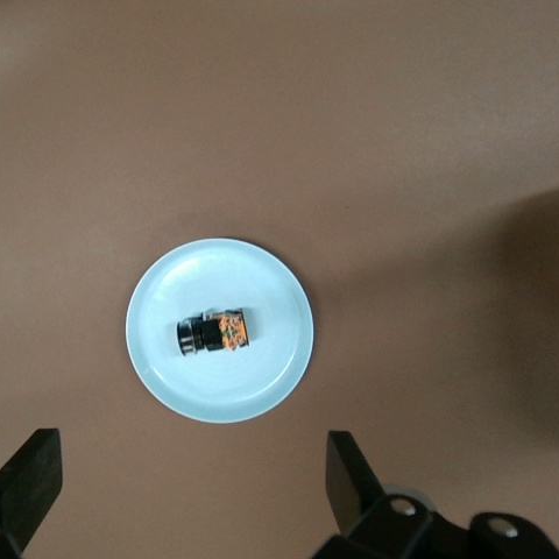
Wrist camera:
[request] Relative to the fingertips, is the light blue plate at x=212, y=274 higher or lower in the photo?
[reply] higher
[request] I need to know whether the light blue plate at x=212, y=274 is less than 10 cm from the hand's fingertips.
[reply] no
